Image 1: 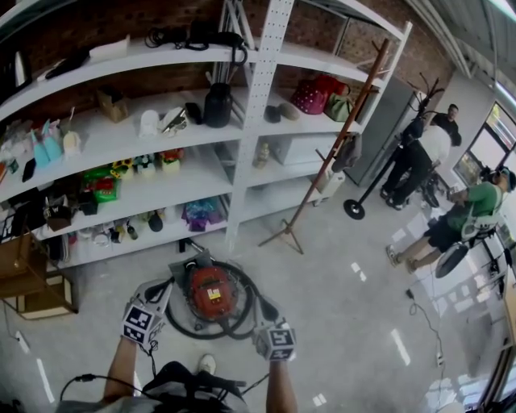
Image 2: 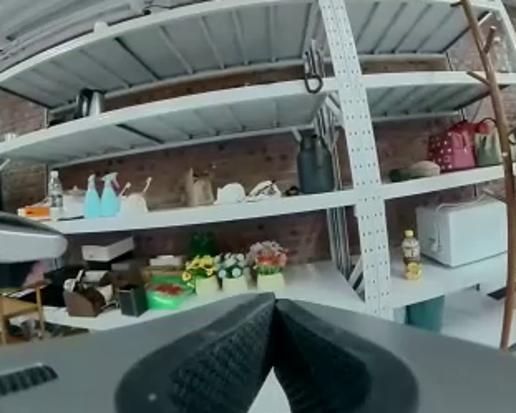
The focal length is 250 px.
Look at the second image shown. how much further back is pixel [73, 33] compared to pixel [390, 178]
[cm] ~63.1 cm
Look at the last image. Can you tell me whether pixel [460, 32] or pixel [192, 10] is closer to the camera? Pixel [192, 10]
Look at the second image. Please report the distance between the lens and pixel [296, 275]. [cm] ~129.6 cm
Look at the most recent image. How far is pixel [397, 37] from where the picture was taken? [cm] ~112.8 cm
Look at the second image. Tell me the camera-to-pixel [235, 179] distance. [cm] ~154.1 cm
